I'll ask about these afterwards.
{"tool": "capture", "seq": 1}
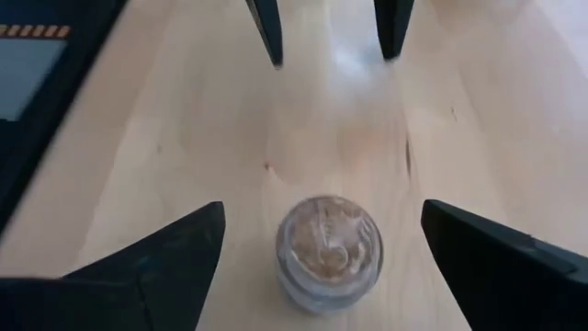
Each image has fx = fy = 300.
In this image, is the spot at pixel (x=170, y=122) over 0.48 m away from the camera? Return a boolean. False
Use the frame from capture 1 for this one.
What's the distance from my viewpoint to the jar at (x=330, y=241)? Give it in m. 0.106
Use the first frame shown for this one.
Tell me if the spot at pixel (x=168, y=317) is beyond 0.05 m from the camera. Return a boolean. True
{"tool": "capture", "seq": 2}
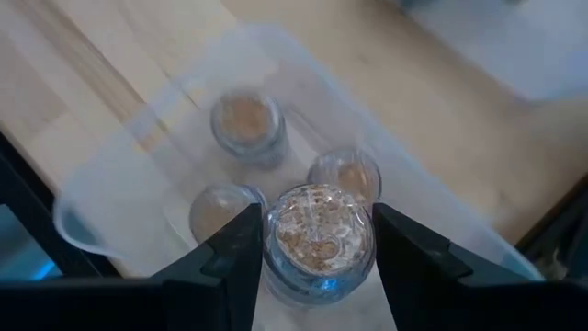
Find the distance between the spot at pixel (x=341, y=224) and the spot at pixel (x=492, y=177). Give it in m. 0.173
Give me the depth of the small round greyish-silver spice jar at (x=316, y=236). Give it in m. 0.087
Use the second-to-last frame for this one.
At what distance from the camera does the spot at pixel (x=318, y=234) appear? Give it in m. 0.107
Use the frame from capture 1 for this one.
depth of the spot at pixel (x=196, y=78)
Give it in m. 0.217
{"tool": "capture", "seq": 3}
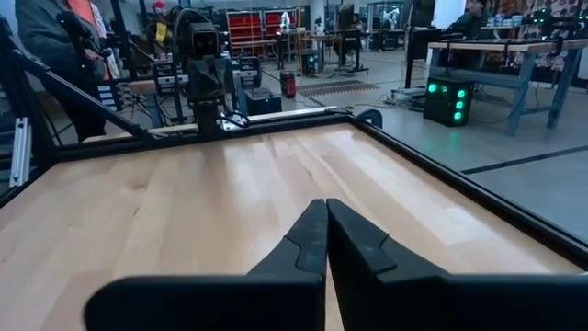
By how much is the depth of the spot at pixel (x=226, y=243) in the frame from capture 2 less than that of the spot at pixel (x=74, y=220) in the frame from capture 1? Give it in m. 0.091
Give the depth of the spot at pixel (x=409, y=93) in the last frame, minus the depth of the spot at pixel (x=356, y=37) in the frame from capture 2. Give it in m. 3.951
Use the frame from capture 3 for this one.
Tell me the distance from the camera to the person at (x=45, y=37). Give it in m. 1.455
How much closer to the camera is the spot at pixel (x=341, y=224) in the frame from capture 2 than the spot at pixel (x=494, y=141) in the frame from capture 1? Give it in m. 0.099
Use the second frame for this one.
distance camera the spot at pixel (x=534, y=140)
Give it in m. 0.209
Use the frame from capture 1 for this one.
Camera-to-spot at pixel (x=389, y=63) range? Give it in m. 0.224
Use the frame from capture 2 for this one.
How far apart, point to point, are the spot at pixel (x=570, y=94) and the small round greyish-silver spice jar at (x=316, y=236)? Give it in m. 0.237
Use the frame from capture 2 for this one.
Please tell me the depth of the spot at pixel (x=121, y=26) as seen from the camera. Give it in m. 0.230
